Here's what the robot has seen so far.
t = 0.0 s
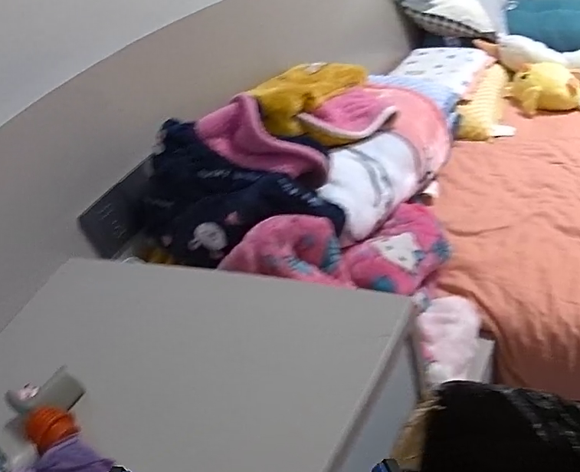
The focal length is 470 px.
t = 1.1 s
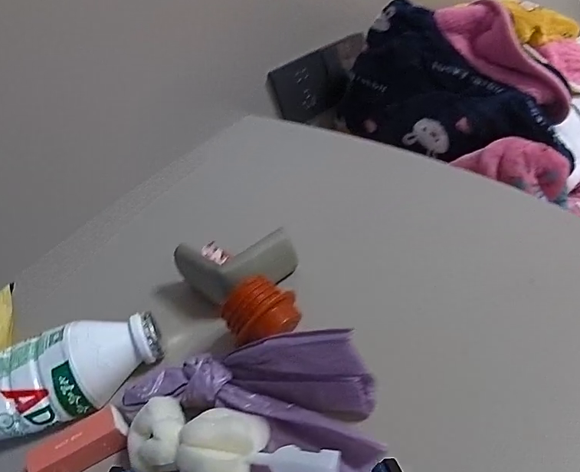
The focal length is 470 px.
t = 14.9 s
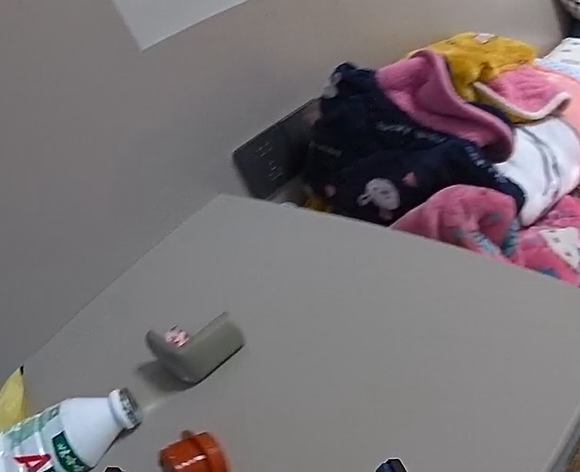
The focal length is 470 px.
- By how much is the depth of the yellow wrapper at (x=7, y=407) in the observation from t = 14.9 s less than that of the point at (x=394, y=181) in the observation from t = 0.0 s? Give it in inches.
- 15.8 inches.
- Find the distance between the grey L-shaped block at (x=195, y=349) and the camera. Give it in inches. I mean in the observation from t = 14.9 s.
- About 13.3 inches.
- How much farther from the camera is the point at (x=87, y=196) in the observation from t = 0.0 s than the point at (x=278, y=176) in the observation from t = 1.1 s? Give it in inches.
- 8.9 inches.
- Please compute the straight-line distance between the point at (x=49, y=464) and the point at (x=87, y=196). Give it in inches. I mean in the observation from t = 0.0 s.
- About 17.8 inches.
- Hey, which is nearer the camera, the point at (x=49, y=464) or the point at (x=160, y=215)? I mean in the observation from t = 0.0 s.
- The point at (x=49, y=464).
